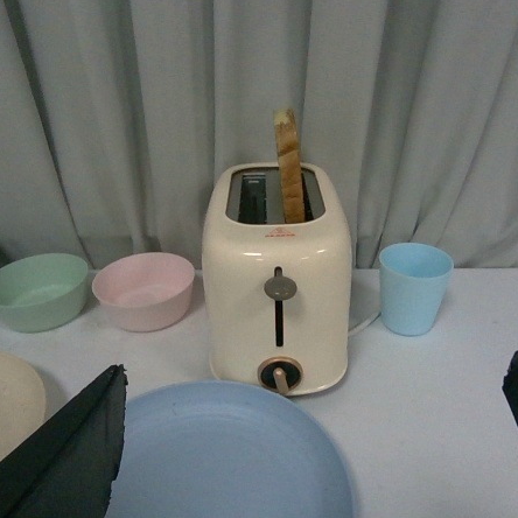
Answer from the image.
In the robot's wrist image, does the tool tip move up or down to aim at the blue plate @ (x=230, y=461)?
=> down
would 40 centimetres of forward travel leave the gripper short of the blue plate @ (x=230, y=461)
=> no
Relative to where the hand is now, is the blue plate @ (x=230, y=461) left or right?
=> left
